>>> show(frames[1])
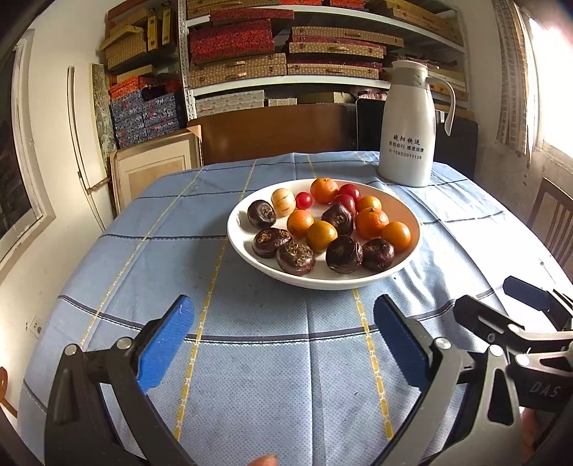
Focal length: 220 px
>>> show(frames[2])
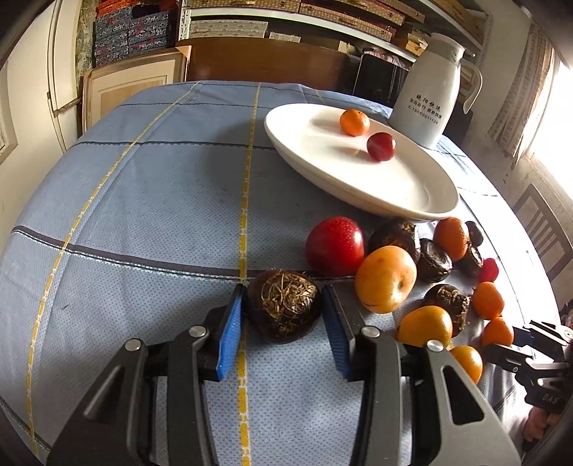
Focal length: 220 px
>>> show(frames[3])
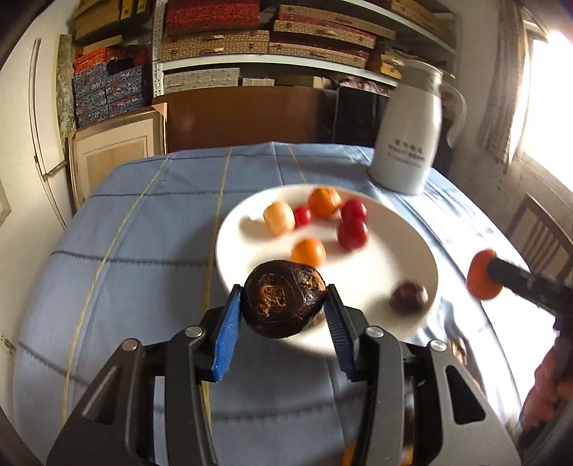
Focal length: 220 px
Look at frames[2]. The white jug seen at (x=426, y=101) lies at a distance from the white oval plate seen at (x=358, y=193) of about 41.4cm.
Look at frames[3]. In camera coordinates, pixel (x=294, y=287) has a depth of 10.9cm.
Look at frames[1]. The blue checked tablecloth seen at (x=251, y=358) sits 16.7cm from the camera.
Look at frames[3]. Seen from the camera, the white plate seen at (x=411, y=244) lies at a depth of 25.8cm.
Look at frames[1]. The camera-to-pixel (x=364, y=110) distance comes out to 99.4cm.
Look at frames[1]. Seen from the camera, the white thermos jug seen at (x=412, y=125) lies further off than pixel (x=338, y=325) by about 18.3cm.
